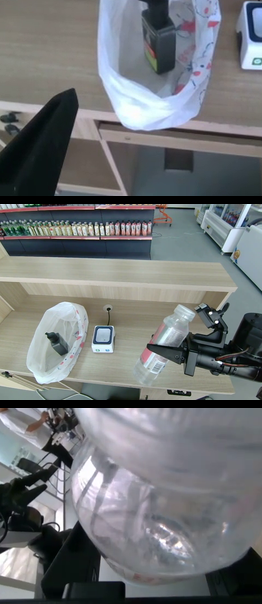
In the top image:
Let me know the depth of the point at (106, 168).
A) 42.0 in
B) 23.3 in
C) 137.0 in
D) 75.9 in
A
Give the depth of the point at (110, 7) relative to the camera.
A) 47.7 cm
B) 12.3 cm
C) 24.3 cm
A
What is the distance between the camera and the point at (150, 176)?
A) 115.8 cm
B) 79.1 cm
A
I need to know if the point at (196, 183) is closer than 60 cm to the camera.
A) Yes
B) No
B
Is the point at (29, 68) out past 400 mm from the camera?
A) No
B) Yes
B
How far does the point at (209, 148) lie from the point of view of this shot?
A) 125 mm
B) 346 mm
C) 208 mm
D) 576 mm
D
